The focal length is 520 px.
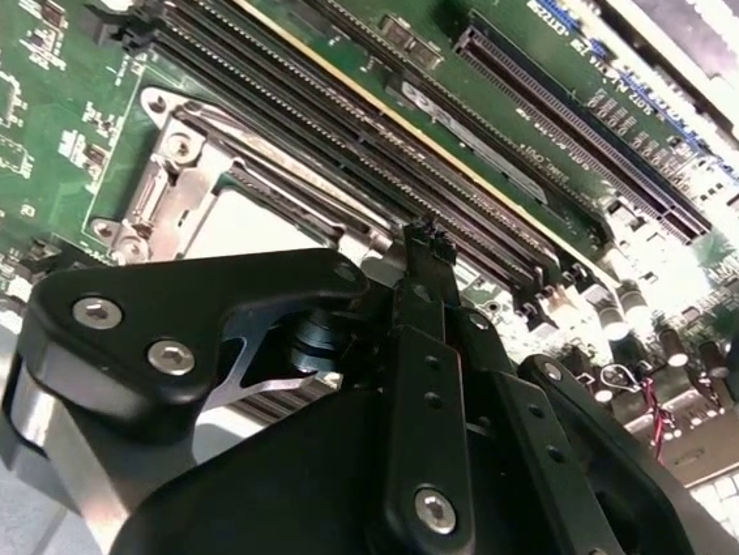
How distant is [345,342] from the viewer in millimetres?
110

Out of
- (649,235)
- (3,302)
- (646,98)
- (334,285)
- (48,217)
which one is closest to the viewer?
(334,285)

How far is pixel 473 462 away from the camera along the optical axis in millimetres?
83

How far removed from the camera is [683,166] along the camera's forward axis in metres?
0.142

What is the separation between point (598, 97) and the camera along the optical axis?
13.4 cm

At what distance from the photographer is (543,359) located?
4.75 inches

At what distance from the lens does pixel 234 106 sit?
149mm

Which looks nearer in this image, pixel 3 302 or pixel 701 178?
pixel 701 178

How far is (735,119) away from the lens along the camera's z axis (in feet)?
0.222

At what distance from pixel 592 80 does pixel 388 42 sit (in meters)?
0.054

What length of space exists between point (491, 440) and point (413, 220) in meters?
0.085

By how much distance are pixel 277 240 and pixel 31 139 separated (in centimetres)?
8.4

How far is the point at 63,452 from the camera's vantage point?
0.235 feet

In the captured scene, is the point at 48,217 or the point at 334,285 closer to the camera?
the point at 334,285

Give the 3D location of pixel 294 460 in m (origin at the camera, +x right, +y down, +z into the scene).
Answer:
(-0.010, 0.025, 0.070)

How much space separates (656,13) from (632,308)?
123 mm

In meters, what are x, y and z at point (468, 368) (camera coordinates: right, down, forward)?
(0.021, 0.019, 0.107)

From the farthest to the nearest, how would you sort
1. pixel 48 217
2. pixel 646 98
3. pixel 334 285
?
pixel 48 217, pixel 646 98, pixel 334 285

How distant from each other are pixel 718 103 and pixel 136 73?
14.3cm

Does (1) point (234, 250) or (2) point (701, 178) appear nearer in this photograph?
(2) point (701, 178)

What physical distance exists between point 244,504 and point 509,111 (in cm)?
12.0

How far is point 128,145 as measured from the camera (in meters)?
0.162

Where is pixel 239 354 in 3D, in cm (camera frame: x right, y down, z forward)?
(-2.4, 1.4, 9.5)
